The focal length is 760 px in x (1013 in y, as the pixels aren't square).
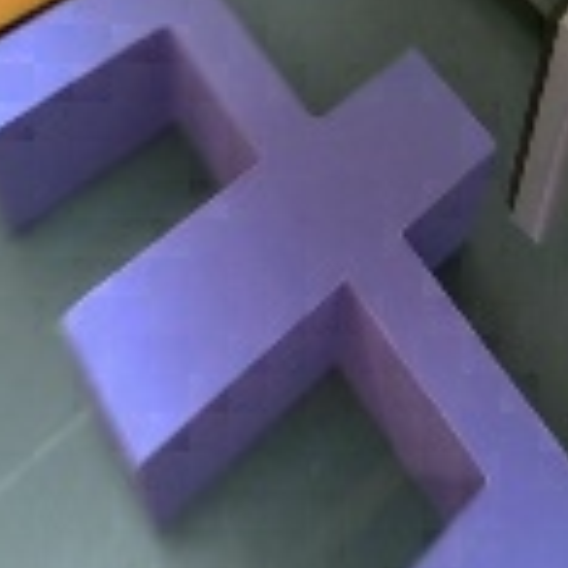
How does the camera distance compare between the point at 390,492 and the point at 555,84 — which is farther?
the point at 390,492

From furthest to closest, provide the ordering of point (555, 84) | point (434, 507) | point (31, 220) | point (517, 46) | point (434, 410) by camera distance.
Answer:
point (517, 46) > point (31, 220) > point (434, 507) > point (434, 410) > point (555, 84)

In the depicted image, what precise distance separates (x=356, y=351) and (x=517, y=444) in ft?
0.133

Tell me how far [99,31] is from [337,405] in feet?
0.304

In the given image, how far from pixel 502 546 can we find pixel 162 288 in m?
0.078

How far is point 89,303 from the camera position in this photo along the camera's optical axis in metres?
0.161

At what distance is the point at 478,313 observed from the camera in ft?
0.643

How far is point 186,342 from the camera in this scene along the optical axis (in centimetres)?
15.8

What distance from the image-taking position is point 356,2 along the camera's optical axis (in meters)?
0.241

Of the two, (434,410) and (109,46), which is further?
(109,46)

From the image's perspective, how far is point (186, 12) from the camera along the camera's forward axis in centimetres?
19.6

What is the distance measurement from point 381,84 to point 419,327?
0.171ft

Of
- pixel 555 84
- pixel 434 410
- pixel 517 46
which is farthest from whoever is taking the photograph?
pixel 517 46

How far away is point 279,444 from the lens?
0.182 metres

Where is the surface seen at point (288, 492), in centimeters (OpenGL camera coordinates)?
(0.1, -3.5, -17.7)

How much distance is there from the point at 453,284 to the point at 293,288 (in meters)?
0.056

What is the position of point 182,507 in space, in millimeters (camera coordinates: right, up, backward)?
(-22, -37, -174)

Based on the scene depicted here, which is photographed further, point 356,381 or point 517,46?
point 517,46

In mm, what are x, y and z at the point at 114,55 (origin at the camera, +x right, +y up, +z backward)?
(-42, 43, -190)

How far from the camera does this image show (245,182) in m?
0.174

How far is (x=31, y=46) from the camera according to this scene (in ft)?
0.623

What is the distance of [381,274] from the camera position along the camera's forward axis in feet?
0.542

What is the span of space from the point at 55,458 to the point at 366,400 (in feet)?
0.237
